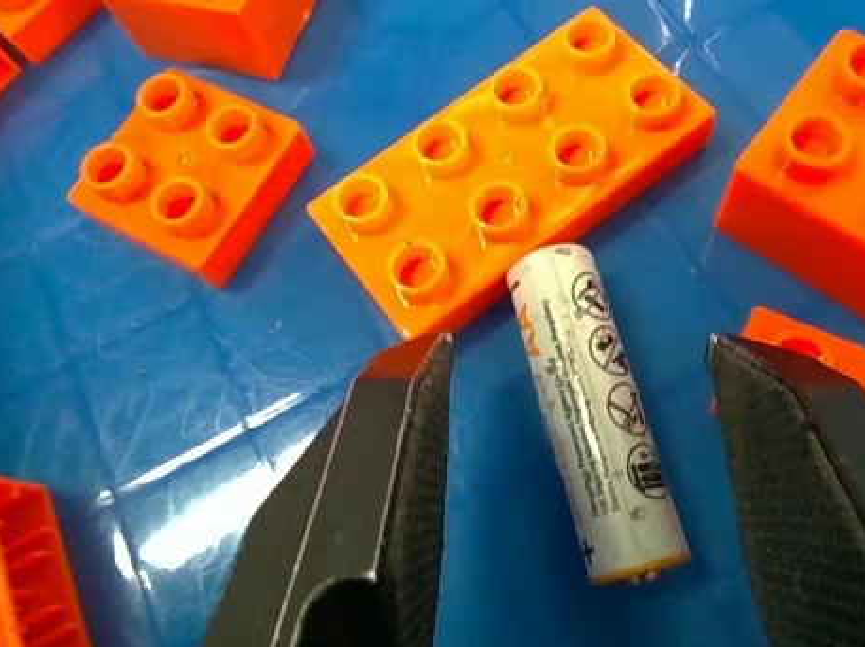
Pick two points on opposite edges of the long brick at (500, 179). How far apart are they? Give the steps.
True size: about 6.3 cm
Edges: (362, 282), (660, 61)
Size in pixels = sqrt((660 - 362)^2 + (282 - 61)^2) = 371 px
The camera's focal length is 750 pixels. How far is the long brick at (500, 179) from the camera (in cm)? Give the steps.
Depth = focal length * true size / size in pixels = 750 * 6.3 / 371 = 12.7 cm
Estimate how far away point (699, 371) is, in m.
0.116
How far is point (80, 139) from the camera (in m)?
0.151
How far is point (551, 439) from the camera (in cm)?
10.9
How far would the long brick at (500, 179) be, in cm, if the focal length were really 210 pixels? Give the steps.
Depth = focal length * true size / size in pixels = 210 * 6.3 / 371 = 3.6 cm
